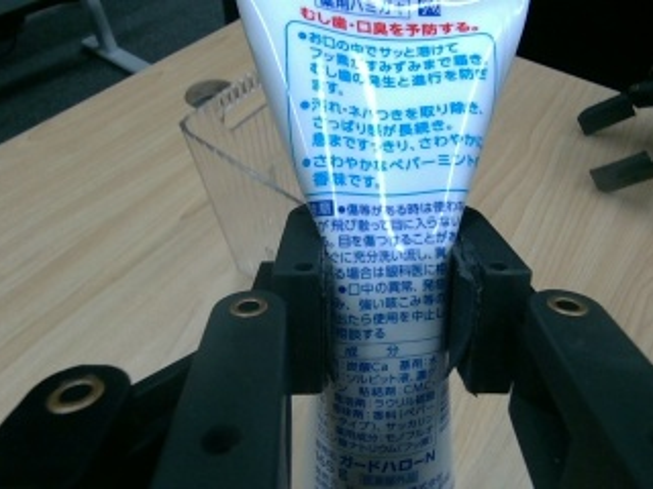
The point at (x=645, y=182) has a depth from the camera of 34.7 centimetres.
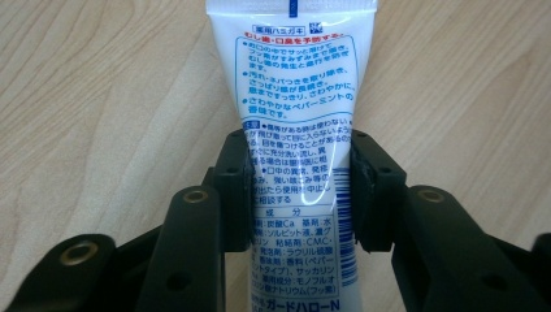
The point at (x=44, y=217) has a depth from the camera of 11.4 centimetres.
